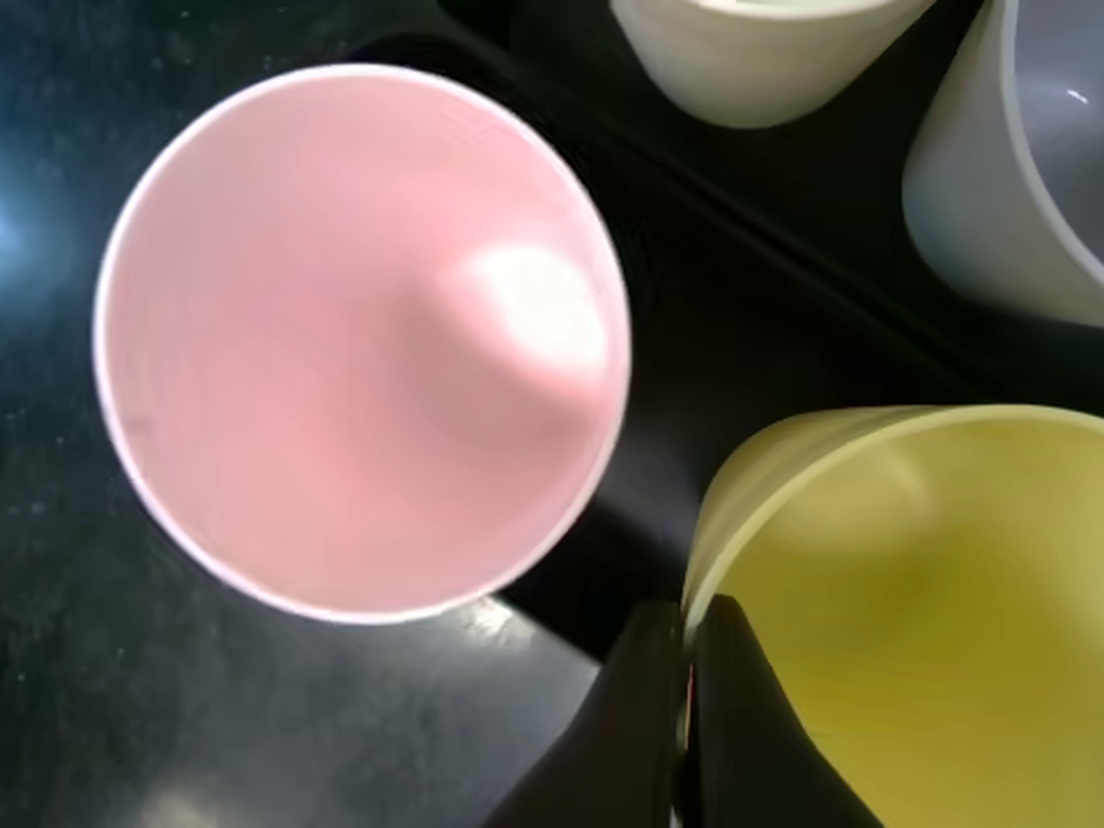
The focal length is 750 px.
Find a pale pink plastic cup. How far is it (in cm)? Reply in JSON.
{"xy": [364, 336], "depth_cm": 15.0}
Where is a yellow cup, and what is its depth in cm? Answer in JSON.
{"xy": [1008, 583], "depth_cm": 13.1}
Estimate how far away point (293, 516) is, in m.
0.118
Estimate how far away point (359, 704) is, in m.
0.188
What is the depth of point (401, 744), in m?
0.188
